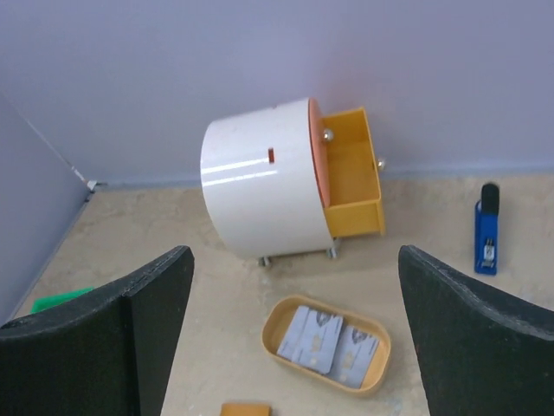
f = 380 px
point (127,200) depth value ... 93.7 centimeters.
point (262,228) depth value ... 55.1 centimeters.
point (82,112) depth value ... 83.4 centimeters.
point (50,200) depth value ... 94.7 centimeters.
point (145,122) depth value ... 81.5 centimeters.
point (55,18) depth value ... 67.4 centimeters.
